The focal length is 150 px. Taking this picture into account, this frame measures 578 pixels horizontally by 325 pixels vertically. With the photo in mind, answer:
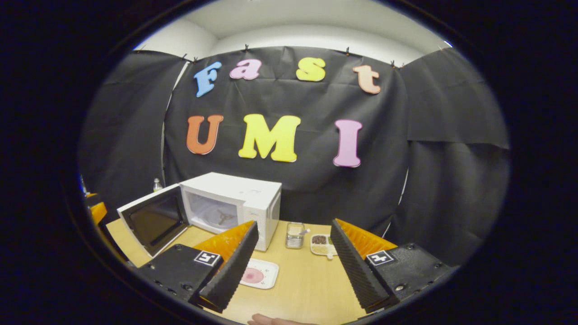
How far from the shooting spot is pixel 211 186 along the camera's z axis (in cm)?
56.2

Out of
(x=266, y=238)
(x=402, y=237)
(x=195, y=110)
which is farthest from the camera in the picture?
(x=195, y=110)

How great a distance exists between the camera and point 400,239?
25.14 inches

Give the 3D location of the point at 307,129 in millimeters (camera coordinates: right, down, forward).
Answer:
(99, -239, 826)

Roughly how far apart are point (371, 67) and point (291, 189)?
1.18 m

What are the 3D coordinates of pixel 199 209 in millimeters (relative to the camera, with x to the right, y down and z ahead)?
(-440, 241, 575)

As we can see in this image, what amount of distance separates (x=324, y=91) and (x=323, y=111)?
0.16 metres

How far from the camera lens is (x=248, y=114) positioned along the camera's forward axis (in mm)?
837

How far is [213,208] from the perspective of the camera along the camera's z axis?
1.911ft

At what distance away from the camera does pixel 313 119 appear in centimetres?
81.6

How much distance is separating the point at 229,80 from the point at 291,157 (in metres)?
0.78

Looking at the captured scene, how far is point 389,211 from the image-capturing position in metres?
0.85

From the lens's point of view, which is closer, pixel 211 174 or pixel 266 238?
pixel 266 238

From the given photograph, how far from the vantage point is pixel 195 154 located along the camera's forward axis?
890 mm

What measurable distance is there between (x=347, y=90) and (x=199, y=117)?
1036mm

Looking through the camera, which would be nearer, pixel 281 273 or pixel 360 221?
pixel 281 273

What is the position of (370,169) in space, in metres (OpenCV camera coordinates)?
(0.513, 0.027, 0.827)

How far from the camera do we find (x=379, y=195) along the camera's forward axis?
0.84 meters

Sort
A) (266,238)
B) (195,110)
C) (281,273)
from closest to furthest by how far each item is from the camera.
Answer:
(281,273)
(266,238)
(195,110)

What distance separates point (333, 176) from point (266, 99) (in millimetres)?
681

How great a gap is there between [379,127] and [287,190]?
0.75m

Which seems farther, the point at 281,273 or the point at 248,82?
the point at 248,82

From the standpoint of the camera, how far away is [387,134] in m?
0.78
